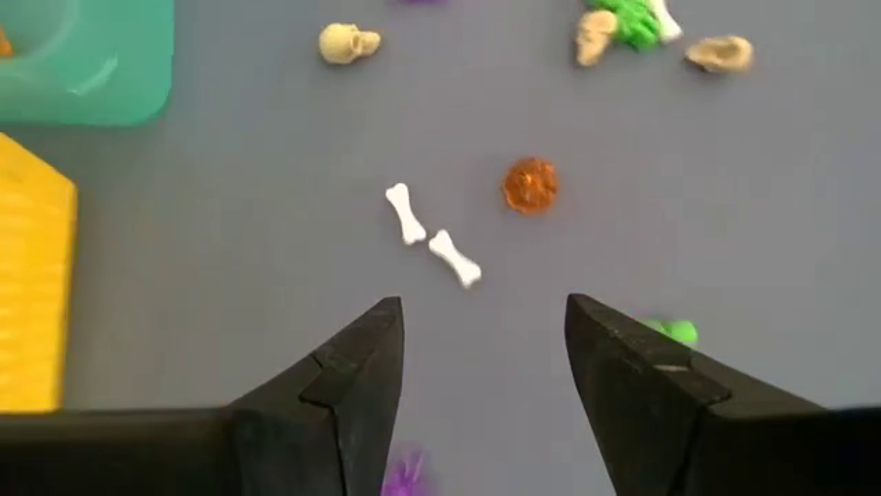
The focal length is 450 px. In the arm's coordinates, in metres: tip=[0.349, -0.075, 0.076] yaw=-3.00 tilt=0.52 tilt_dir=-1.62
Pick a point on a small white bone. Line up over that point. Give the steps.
Small white bone: pixel (442, 247)
Spot straight below the gripper: (442, 318)
Offset right in the picture ≈ 0.000 m
Offset up in the picture ≈ 0.029 m
Picture right, in the arm's axes = (cos(yaw), sin(yaw)) = (cos(-3.00), sin(-3.00)) = (-0.990, -0.141)
Picture up, in the arm's axes = (-sin(yaw), cos(yaw)) = (0.141, -0.990)
Move = offset right × picture right + offset up × picture up = 0.000 × (-0.990, -0.141) + 0.029 × (0.141, -0.990) = (0.004, -0.029) m
New position = tip + move = (0.349, -0.075) + (0.004, -0.029) = (0.353, -0.104) m
Distance to move = √(0.004² + (-0.029)²) = 0.029 m
Lined up already (within 0.02 m)? 0.029 ≥ 0.02, so no
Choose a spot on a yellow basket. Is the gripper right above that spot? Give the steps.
Yellow basket: pixel (37, 193)
Spot straight below the gripper: (442, 318)
Offset right in the picture ≈ -0.143 m
Offset up in the picture ≈ 0.043 m
Picture right, in the arm's axes = (cos(yaw), sin(yaw)) = (cos(-3.00), sin(-3.00)) = (-0.990, -0.141)
Picture up, in the arm's axes = (-sin(yaw), cos(yaw)) = (0.141, -0.990)
Move = offset right × picture right + offset up × picture up = -0.143 × (-0.990, -0.141) + 0.043 × (0.141, -0.990) = (0.148, -0.022) m
New position = tip + move = (0.349, -0.075) + (0.148, -0.022) = (0.497, -0.097) m
Distance to move = √(0.148² + (-0.022)²) = 0.150 m
Lined up (within 0.02 m)? 0.150 ≥ 0.02, so no
